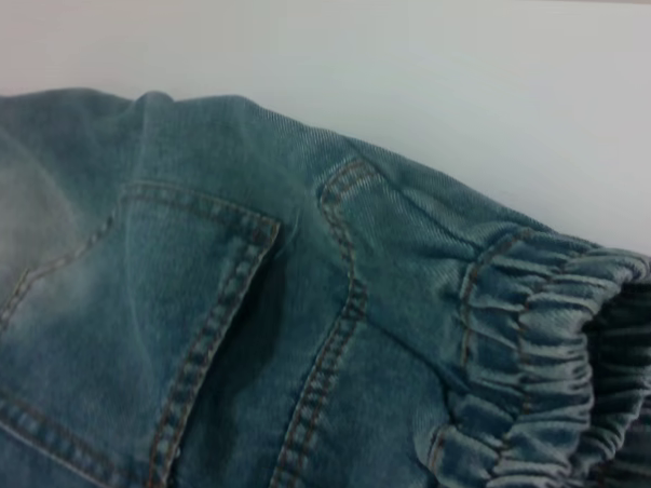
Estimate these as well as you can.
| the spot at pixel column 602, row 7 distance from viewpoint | 29.6 centimetres. |
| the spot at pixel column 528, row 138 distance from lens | 27.6 centimetres. |
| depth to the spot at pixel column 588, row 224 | 25.1 centimetres. |
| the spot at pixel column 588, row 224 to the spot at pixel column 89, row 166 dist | 22.0 centimetres. |
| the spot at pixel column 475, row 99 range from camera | 29.4 centimetres. |
